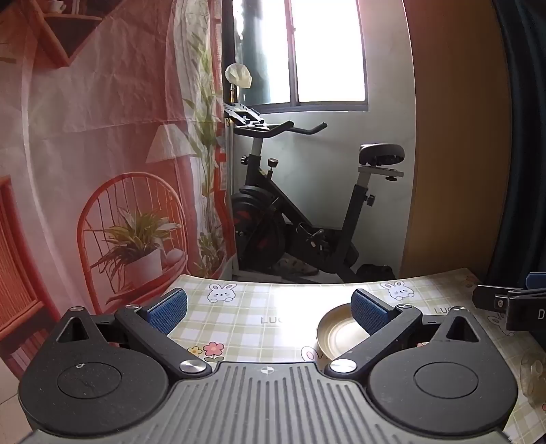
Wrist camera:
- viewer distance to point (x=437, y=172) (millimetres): 599
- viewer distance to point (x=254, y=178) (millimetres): 1354
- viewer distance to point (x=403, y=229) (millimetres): 1331
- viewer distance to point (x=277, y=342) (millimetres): 471
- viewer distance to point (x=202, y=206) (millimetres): 1059
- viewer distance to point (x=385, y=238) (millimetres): 1405
